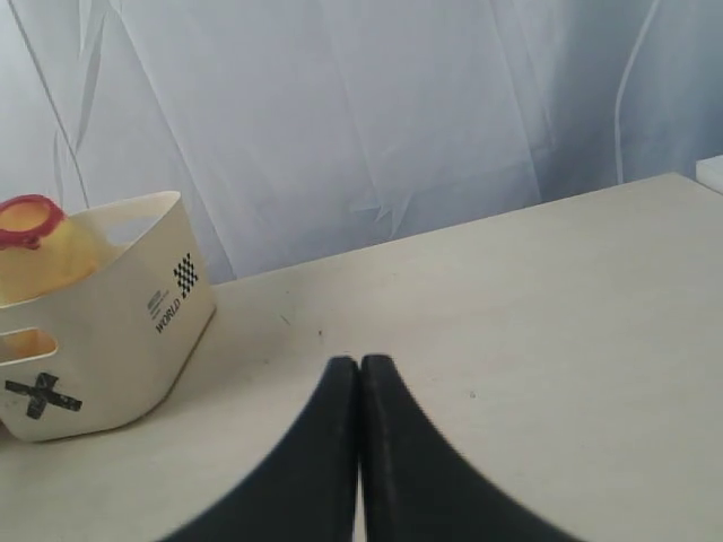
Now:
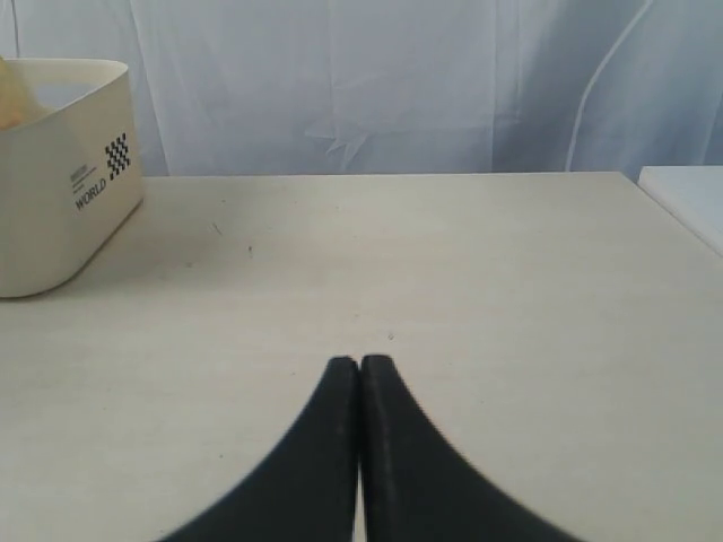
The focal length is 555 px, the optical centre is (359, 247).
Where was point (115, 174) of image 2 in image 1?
[186, 292]
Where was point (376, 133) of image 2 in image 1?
[418, 193]
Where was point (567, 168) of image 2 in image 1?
[620, 181]
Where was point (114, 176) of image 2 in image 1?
[186, 294]
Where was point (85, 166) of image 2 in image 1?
[158, 292]
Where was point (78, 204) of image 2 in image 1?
[158, 328]
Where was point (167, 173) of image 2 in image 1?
[234, 276]
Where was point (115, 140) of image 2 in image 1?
[181, 261]
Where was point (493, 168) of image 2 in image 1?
[541, 199]
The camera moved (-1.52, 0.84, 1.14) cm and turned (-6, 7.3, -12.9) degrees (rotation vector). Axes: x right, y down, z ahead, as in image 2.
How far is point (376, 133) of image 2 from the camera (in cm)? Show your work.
Same point in image 1: (418, 193)
Lens distortion: small
Corrected for the turn = (418, 193) rotated by (6, -7.3, 12.9) degrees = (365, 141)
Disparity in x = 365 − 376 = -11 px
Pixels from centre = 365 − 359 = 6 px
Depth = (focal length × move right − pixels from centre × move ahead) / disparity = (555 × (-1.52) − 6 × 1.14) / (-11) = (-843.6 − 6.84) / (-11) = -850.44 / (-11) = 77.3 cm
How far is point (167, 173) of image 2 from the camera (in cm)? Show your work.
Same point in image 1: (234, 276)
Lens distortion: small
Corrected for the turn = (234, 276) rotated by (6, -7.3, 12.9) degrees = (160, 180)
Disparity in x = 160 − 167 = -7 px, too small to triangulate
Depth by eye ≈ 81.5 cm
